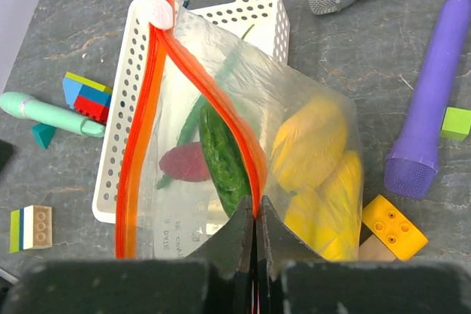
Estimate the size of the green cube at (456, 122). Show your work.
True size ≈ 3.0 cm
Edges: (453, 139), (460, 109)
Size in pixels = sqrt((460 - 453)^2 + (139 - 109)^2) = 31 px
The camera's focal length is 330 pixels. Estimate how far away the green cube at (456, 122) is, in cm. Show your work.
Depth = focal length * true size / size in pixels = 330 * 3.0 / 31 = 31.9 cm
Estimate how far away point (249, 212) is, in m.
0.120
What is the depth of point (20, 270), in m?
0.511
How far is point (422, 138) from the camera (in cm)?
31.2
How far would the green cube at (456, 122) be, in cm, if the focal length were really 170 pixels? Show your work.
Depth = focal length * true size / size in pixels = 170 * 3.0 / 31 = 16.5 cm
